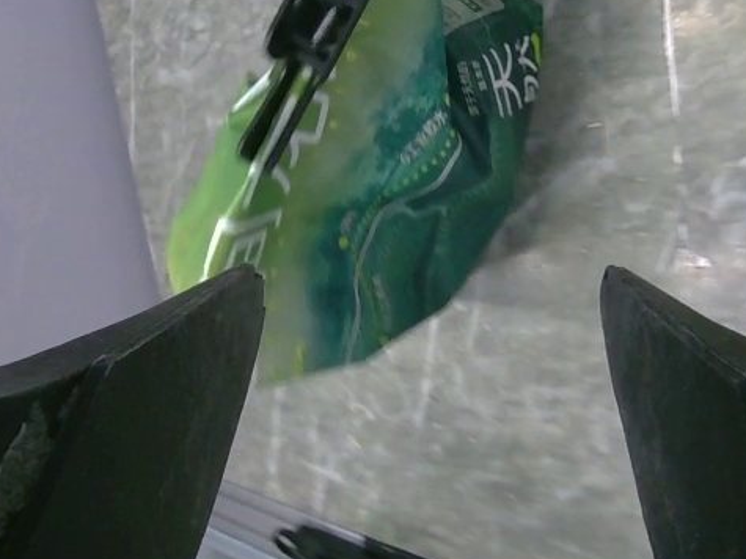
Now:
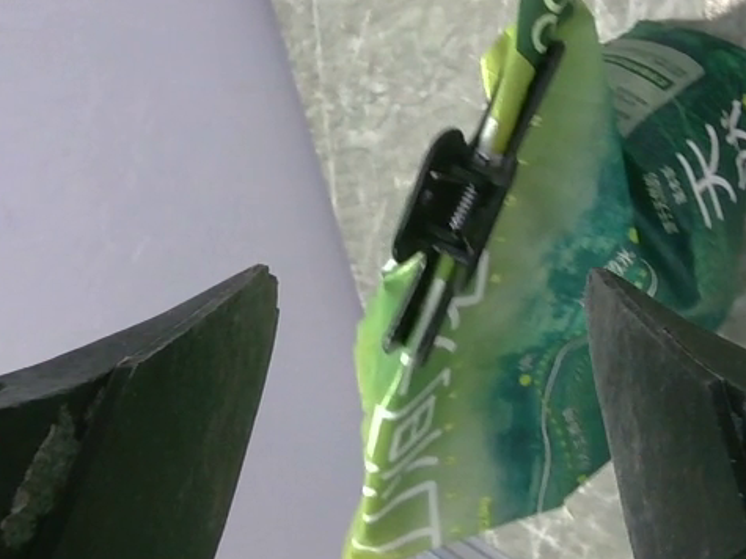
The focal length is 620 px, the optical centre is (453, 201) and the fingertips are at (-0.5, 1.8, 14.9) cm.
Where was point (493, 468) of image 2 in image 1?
[310, 318]
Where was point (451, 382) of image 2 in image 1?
[281, 225]
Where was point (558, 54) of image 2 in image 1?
out of view
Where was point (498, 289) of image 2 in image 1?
[333, 137]
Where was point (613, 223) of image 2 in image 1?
[433, 87]
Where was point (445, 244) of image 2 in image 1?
[305, 54]
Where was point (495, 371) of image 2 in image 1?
[319, 228]
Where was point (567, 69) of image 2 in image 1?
out of view
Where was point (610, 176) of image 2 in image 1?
[433, 47]
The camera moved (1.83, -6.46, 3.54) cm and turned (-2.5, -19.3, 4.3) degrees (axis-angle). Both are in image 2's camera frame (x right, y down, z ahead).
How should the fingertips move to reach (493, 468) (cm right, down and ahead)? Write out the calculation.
Same point in image 1: (310, 318)
Lens distortion: small
With the camera's turn undone = (310, 318) rotated by (2.5, 19.3, -4.3) degrees = (530, 291)
Shift in y = 291 − 468 = -177 px
Pixels from centre = 291 − 201 = 90 px
Depth = (focal length × move down − pixels from centre × move ahead) / shift = (620 × (-6.46) − 90 × 3.54) / (-177) = (-4005.2 − 318.6) / (-177) = -4323.8 / (-177) = 24.4 cm
Right of the camera = (x − centre x) × depth / focal length = (493 − 453) × 24.4 / 620 = 1.6 cm
Down from the camera = (y − centre y) × depth / focal length = (468 − 201) × 24.4 / 620 = 10.5 cm
From the fingertips = (right, down, depth) − fingertips = (1.6, 10.5, 24.4) − (-0.5, 1.8, 14.9) = (2.1, 8.7, 9.5) cm
Between the fingers? no
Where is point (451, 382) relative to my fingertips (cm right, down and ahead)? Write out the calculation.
Same point in image 1: (281, 225)
Lens distortion: small
With the camera's turn undone = (281, 225) rotated by (2.5, 19.3, -4.3) degrees = (495, 202)
Shift in y = 202 − 382 = -180 px
Pixels from centre = 202 − 201 = 1 px
Depth = (focal length × move down − pixels from centre × move ahead) / shift = (620 × (-6.46) − 1 × 3.54) / (-180) = (-4005.2 − 3.54) / (-180) = -4008.74 / (-180) = 22.3 cm
Right of the camera = (x − centre x) × depth / focal length = (451 − 453) × 22.3 / 620 = -0.1 cm
Down from the camera = (y − centre y) × depth / focal length = (382 − 201) × 22.3 / 620 = 6.5 cm
From the fingertips = (right, down, depth) − fingertips = (-0.1, 6.5, 22.3) − (-0.5, 1.8, 14.9) = (0.4, 4.7, 7.4) cm
Between the fingers? no
